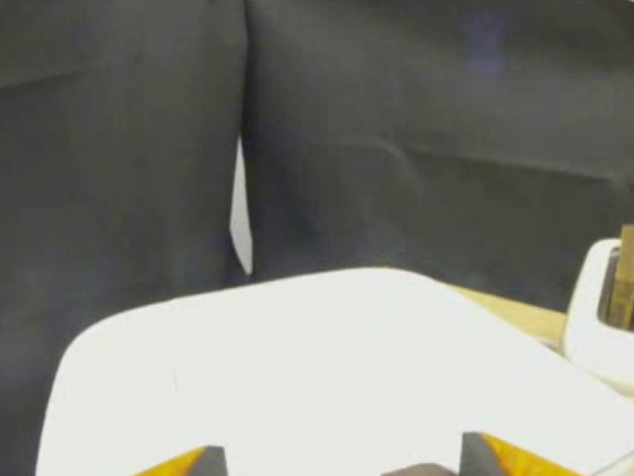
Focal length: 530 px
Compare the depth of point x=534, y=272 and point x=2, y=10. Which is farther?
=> Point x=534, y=272.
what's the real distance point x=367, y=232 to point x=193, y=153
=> 286 millimetres.
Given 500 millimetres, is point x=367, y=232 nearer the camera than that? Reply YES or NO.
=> NO.
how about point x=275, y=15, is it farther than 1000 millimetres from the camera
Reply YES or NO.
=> NO.
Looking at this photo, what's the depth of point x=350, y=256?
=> 755 millimetres.
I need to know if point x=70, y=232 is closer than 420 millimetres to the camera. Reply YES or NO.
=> NO.
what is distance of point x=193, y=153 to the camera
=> 733 millimetres.
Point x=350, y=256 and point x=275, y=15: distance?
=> 413 millimetres.
